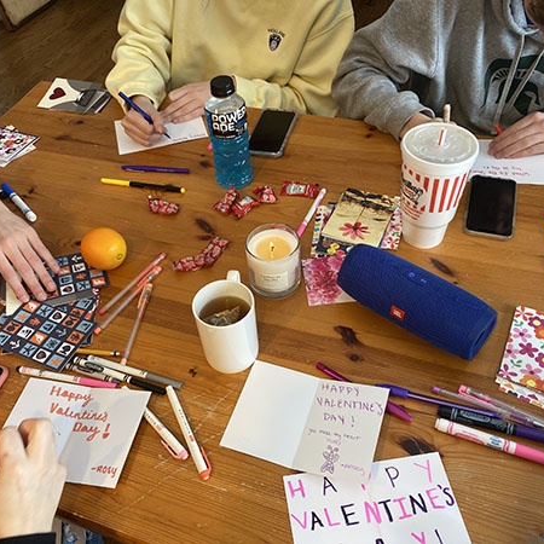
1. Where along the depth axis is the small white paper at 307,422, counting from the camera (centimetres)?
88.2 centimetres
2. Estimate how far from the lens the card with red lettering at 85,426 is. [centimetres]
90.6 centimetres
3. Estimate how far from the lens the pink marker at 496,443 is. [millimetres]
835 millimetres
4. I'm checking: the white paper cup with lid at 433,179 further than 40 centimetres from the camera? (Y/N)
Y
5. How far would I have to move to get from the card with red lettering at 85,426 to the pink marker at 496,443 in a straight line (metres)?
0.495 metres
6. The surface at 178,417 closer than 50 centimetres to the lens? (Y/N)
N
